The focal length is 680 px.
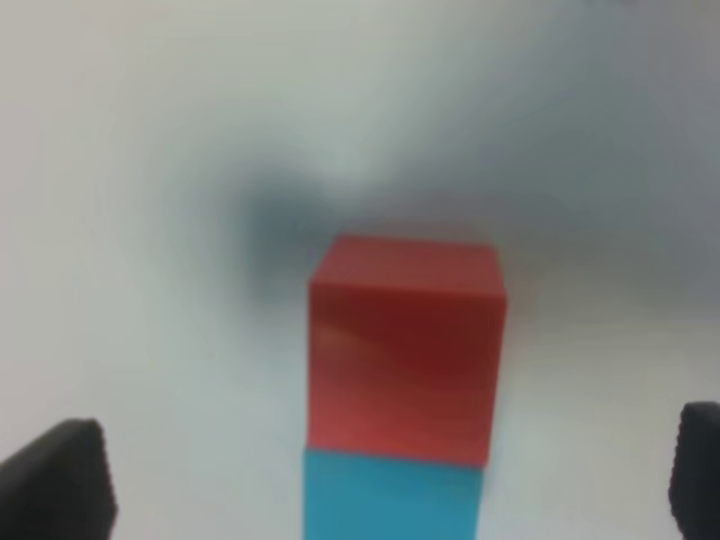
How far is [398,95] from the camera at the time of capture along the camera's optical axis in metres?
0.171

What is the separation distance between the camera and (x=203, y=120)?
0.180m

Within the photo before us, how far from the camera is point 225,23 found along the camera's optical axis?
173mm

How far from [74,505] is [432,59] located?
12.4cm

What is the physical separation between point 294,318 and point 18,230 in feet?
0.273

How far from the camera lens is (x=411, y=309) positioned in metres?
0.145

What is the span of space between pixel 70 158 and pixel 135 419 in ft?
0.261

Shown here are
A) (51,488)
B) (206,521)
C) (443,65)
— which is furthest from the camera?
(206,521)

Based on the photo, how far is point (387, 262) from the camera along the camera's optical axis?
0.533ft

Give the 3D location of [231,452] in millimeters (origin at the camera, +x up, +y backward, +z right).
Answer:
(-54, -207, -38)

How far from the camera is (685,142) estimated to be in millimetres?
166

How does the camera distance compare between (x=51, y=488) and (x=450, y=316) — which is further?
(x=450, y=316)

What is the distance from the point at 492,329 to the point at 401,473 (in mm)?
41

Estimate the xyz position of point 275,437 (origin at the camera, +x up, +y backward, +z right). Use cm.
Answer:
(-4.9, -20.4, -2.5)

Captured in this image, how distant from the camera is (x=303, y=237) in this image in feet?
0.612

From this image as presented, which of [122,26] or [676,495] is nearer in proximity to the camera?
[676,495]

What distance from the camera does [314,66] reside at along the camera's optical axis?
17.3cm

